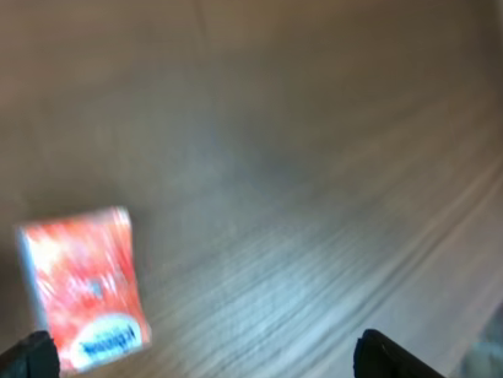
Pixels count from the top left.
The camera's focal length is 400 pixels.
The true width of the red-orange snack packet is 0.049 m.
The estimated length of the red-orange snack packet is 0.075 m.
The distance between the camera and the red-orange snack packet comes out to 0.195 m.
